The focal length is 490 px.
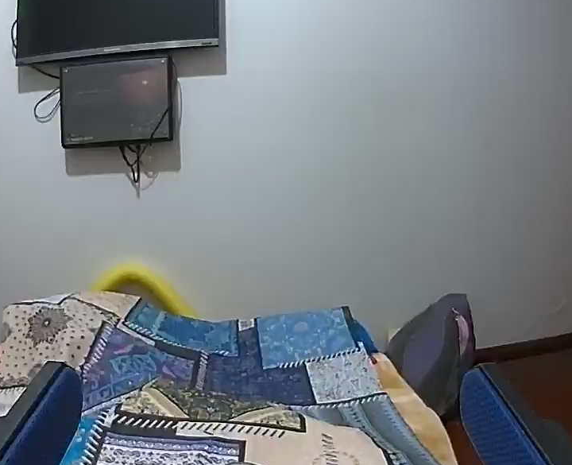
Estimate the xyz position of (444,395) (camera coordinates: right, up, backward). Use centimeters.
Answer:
(53.4, -54.2, -152.5)

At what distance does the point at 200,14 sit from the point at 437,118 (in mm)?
923

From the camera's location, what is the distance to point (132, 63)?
1.506 meters

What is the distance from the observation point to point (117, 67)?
1502 mm

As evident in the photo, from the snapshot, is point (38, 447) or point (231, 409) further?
point (231, 409)

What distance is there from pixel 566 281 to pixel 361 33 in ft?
4.537

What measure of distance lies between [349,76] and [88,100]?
0.905 m

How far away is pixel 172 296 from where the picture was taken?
1.721m

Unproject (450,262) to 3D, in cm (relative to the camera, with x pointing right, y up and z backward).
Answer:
(63.9, -11.6, -183.9)

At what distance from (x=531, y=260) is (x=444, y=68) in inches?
34.28

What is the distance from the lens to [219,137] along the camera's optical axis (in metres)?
1.654

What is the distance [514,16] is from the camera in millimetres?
1704

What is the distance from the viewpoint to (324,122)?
1.687m

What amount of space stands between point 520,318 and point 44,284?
76.33 inches

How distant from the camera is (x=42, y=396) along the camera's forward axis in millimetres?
91

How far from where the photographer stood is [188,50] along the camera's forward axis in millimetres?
1590

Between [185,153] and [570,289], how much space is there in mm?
1745

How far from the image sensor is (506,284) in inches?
74.57

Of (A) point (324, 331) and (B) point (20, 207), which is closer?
(A) point (324, 331)

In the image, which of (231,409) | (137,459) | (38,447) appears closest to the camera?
(38,447)

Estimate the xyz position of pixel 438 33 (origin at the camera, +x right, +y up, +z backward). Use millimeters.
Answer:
(576, 744, -1681)

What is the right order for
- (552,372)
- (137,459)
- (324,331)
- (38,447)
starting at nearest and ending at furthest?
(38,447)
(137,459)
(324,331)
(552,372)
